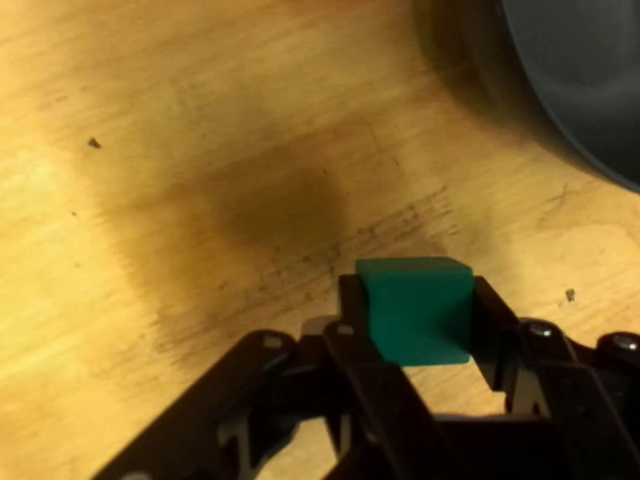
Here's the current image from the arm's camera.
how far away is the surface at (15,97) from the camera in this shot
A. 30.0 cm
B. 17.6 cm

B

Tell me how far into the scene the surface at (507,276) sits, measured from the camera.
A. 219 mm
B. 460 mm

A

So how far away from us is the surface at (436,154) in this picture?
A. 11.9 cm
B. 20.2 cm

B

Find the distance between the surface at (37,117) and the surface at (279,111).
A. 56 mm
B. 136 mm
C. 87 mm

C

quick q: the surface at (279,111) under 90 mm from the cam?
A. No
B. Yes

A

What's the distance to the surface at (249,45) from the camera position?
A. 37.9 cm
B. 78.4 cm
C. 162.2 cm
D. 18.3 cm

D

